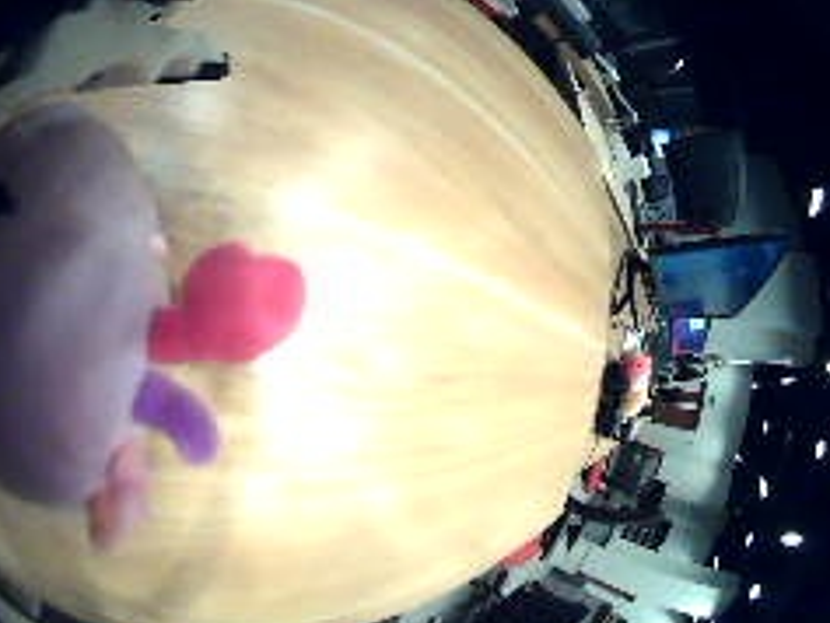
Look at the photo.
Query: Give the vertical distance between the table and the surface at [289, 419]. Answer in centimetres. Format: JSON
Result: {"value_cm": 0.0}
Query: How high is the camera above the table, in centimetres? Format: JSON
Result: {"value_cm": 12.3}
